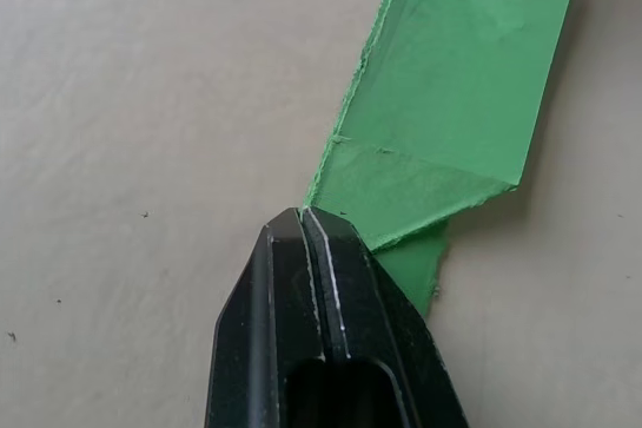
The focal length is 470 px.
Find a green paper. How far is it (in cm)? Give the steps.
Location: (431, 137)
Edge pixels: (358, 66), (531, 134)
Span in pixels = √((531 − 358)² + (134 − 66)²) = 186 px
Real span ≈ 4.5 cm
Distance from the camera = focal length × real span ÷ span in pixels = 470 × 4.5 ÷ 186 = 11.4 cm
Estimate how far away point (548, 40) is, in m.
0.119
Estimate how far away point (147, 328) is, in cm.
9.4
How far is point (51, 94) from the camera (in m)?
0.114
